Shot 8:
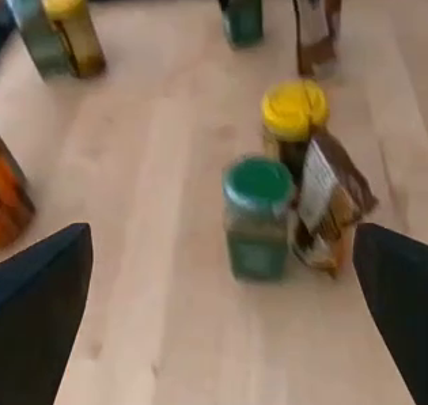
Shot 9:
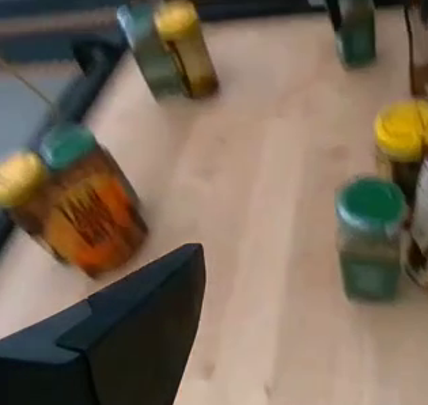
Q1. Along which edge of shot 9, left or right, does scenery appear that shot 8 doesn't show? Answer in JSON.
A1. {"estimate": "left"}

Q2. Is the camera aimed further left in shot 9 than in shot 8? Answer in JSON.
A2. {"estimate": "yes"}

